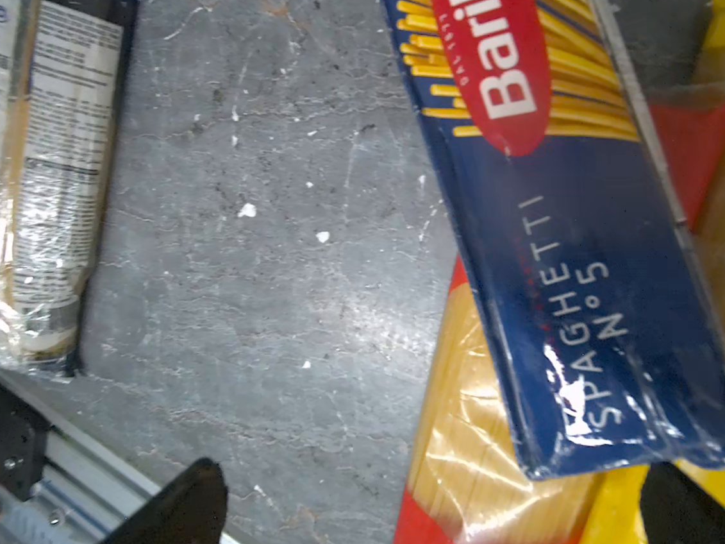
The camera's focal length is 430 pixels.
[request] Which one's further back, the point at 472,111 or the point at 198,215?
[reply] Looks like the point at 198,215.
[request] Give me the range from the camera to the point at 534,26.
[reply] That's 11.9cm.
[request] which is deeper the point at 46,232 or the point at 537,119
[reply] The point at 46,232 is the farther one.
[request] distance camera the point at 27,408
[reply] 39.6cm or so.
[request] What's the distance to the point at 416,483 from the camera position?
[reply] 20.9cm or so.
